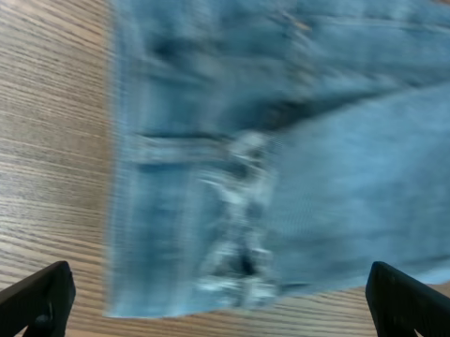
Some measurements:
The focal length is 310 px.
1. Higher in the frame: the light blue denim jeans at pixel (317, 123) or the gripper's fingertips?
the light blue denim jeans at pixel (317, 123)
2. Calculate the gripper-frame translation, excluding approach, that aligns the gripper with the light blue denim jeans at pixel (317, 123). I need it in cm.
7.1 cm to the right, then 0.3 cm up
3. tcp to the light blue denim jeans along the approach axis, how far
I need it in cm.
approx. 14.8 cm
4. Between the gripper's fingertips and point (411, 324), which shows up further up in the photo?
the gripper's fingertips
